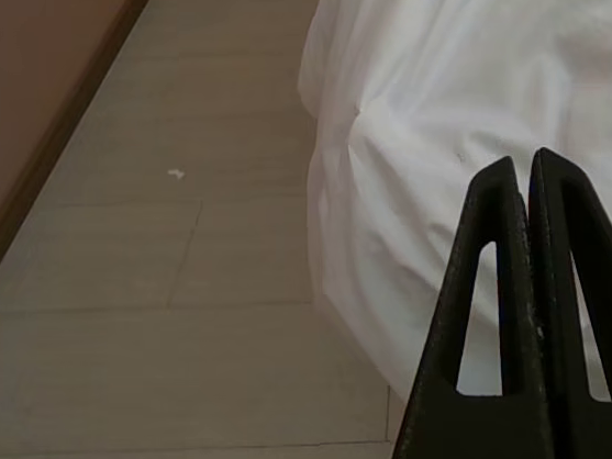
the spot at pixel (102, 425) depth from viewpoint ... 913 millimeters
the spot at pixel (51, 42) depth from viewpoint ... 1284 millimeters
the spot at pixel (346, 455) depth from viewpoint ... 804 millimeters
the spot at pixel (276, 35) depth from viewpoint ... 1386 millimeters
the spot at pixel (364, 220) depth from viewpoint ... 313 millimeters
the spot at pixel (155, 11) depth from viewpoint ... 1531 millimeters
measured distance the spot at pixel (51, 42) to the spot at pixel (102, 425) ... 679 millimeters
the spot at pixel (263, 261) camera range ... 1023 millimeters
